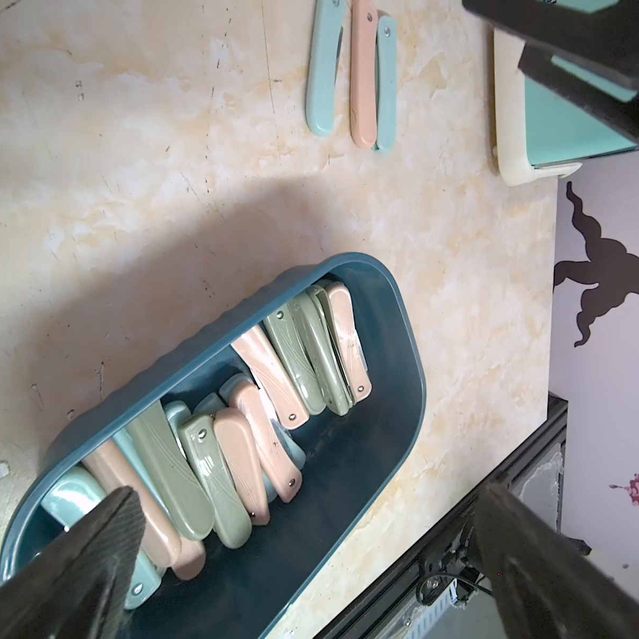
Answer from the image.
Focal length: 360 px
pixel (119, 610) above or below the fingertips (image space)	below
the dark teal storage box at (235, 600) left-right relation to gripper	left
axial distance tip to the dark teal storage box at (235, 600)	62 mm
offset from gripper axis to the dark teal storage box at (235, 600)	left by 43 mm, down by 166 mm
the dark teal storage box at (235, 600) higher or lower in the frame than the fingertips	lower
